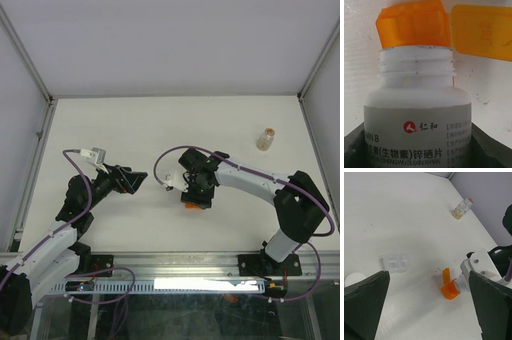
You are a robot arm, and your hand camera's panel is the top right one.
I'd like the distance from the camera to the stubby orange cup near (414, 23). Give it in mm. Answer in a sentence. That's 125 mm.
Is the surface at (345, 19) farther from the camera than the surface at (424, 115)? Yes
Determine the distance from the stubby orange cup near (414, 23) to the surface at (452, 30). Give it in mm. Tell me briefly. About 22 mm.
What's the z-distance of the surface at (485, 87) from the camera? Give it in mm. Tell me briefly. Close to 185 mm.
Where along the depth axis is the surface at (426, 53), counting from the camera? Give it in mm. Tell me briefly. 97 mm, roughly.
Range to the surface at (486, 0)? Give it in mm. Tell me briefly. 146 mm.
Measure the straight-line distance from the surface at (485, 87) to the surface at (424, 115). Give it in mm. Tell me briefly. 105 mm or so.
